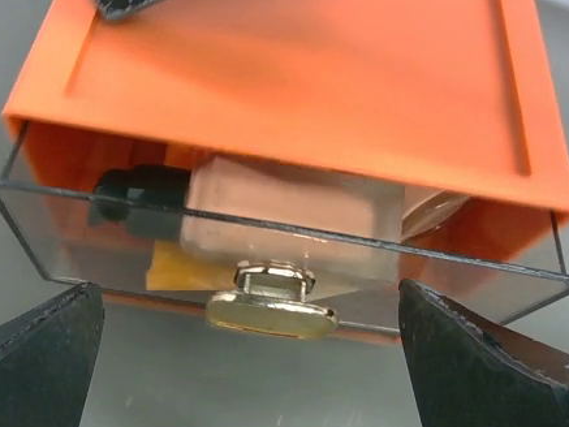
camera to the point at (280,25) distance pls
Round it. The point at (280,25) has a depth from the camera of 17 cm.
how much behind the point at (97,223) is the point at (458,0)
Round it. The range offset of the point at (458,0) beyond the point at (97,223) is 4 cm.
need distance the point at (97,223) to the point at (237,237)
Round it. The estimated distance from the point at (237,237) to the point at (97,223) is 4 cm.
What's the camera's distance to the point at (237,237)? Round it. The camera sees the point at (237,237) at a depth of 15 cm.
